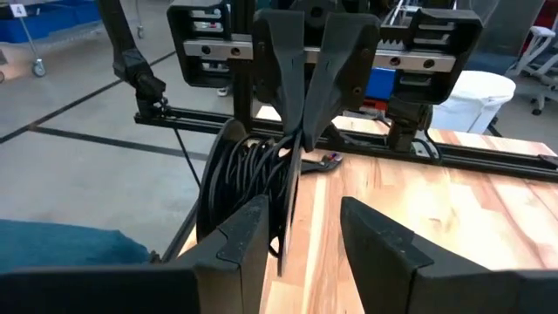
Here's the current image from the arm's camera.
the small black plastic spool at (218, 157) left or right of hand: left
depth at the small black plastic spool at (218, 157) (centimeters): 12.6
